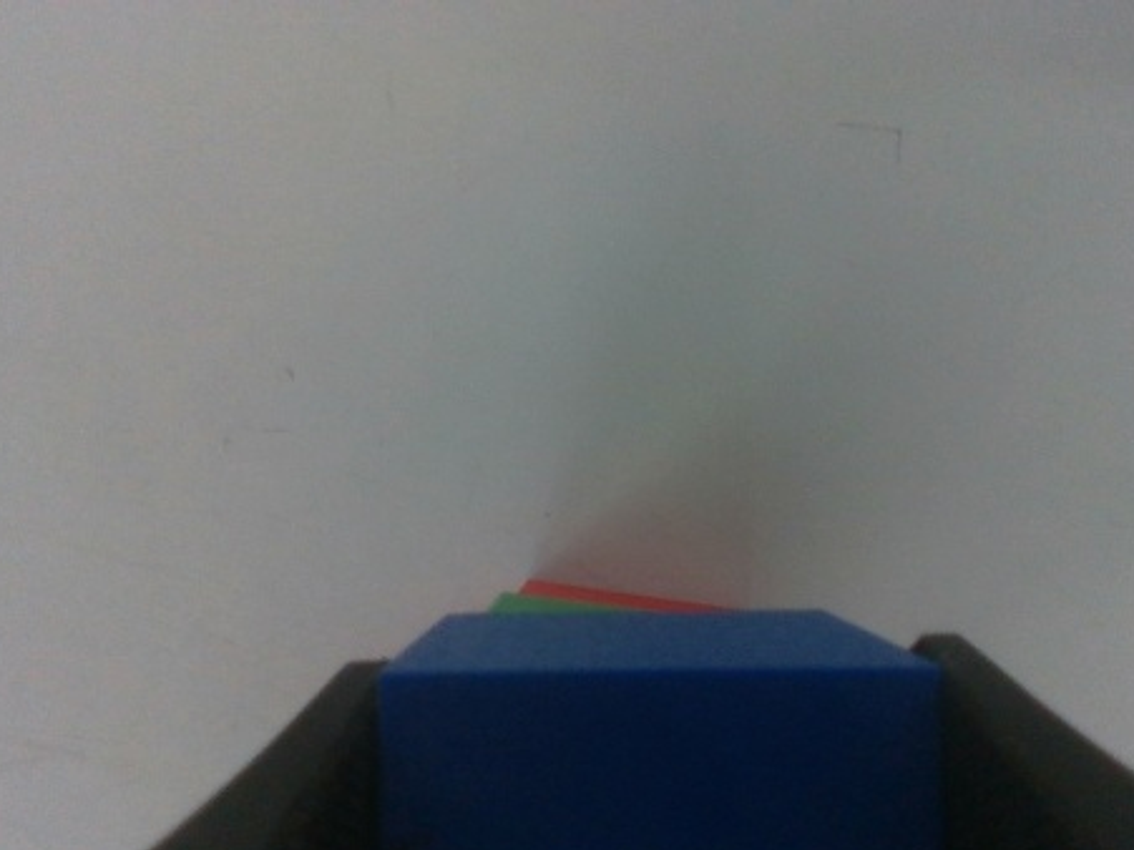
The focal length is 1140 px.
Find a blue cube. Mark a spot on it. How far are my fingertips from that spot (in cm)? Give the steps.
Where the fingertips would meet: pixel (679, 731), depth ≈ 11.9 cm
Blue cube: pixel (639, 758), depth ≈ 10.7 cm
Forward = object depth − fingertip depth = 10.7 − 11.9 = -1.2 cm
Right of the fingertips ≈ -0.4 cm
Down from the fingertips ≈ 0.0 cm
Straight-line distance = √(forward² + right² + down²) = √((-1.2)² + (-0.4)² + 0.0²) = 1.3 cm
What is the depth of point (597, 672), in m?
0.11
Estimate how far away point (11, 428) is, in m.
0.25
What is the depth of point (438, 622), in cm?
24.5
